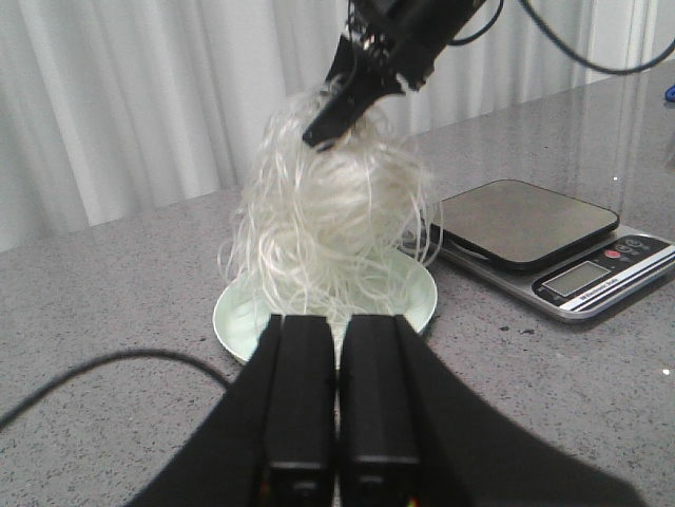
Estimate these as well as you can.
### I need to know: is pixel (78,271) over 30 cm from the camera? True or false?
true

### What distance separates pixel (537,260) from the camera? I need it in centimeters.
roughly 41.7 cm

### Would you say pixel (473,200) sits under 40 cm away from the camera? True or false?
false

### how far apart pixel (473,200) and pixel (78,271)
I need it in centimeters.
roughly 44.0 cm

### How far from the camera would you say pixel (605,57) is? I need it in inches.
roughly 43.8 in

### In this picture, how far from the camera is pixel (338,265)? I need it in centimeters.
roughly 37.3 cm

